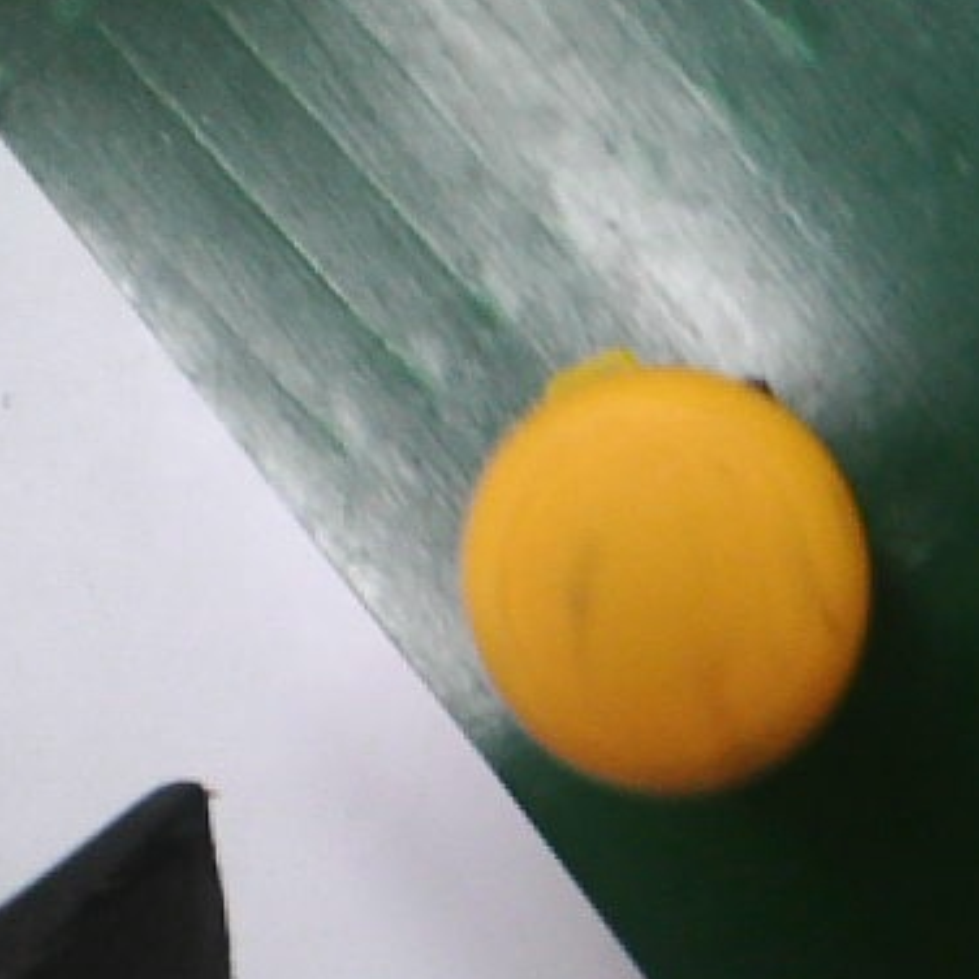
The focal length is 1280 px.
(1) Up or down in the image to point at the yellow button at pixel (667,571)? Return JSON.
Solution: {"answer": "up"}
